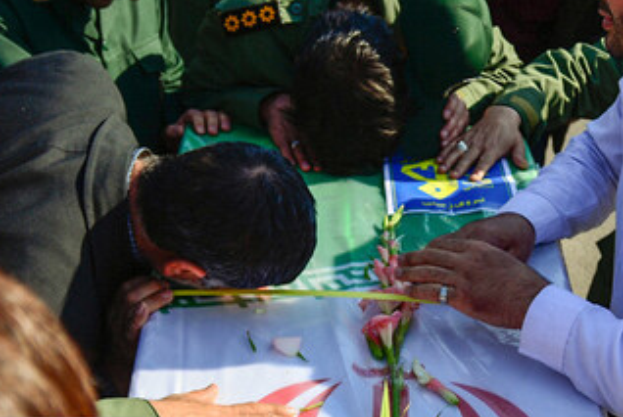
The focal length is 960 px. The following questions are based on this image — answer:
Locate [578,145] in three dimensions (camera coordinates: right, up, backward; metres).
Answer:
(0.66, 0.15, -2.35)

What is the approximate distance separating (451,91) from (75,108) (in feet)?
3.69

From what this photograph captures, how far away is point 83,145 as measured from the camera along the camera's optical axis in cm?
192

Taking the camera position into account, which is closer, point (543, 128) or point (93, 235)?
point (93, 235)

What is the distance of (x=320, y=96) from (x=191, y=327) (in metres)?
0.73

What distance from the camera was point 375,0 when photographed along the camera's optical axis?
2.71 metres

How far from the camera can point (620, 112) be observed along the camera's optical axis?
2.29 meters

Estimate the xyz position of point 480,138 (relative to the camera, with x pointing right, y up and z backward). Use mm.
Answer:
(449, 186, -2529)

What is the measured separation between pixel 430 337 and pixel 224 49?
118 cm

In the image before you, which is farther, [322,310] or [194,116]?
[194,116]

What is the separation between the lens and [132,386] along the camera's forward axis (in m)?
1.80

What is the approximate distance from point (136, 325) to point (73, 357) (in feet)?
3.75

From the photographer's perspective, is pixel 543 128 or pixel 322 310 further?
pixel 543 128

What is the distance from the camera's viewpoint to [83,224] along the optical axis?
1834 millimetres

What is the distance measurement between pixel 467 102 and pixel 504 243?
2.15 ft

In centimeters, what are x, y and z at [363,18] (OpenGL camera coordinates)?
(13, 48, -245)

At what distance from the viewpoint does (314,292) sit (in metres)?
1.96

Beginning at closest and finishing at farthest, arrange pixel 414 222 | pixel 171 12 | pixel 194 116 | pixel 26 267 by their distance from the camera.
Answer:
1. pixel 26 267
2. pixel 414 222
3. pixel 194 116
4. pixel 171 12

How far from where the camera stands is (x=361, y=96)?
2.38 m

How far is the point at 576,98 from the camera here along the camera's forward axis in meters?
2.81

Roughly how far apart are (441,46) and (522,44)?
1.03m

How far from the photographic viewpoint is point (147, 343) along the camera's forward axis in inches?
74.0

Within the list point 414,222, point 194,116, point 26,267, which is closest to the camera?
point 26,267
